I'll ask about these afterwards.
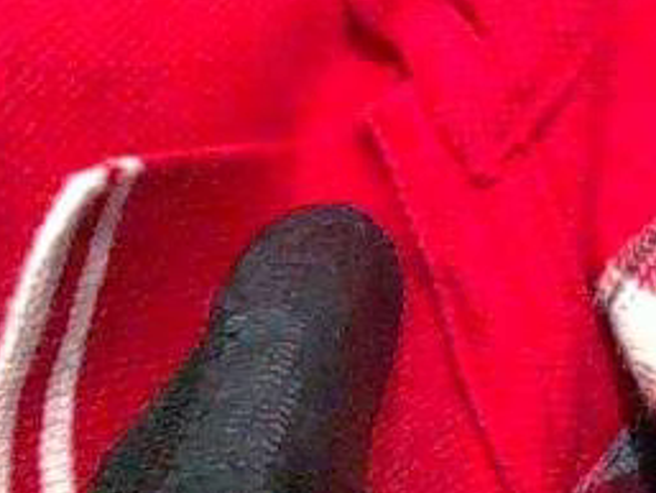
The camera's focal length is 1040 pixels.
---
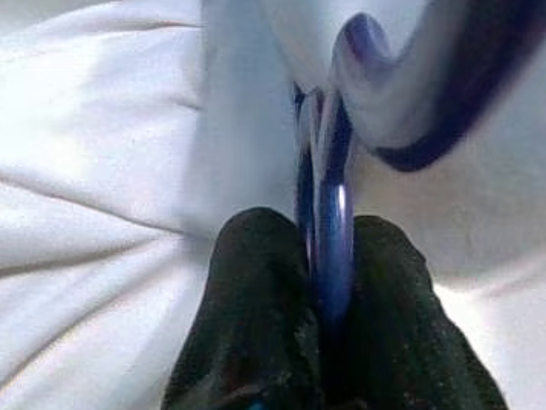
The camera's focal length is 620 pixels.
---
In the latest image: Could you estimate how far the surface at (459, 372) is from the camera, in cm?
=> 6.4 centimetres
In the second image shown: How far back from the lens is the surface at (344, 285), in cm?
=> 7.4 centimetres
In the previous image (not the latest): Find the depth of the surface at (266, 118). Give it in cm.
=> 11.2 centimetres
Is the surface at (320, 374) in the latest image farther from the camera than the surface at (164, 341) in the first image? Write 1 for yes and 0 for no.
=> 0
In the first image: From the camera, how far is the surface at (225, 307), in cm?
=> 8.9 centimetres
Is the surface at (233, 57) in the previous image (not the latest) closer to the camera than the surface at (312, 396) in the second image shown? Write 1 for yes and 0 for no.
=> 0
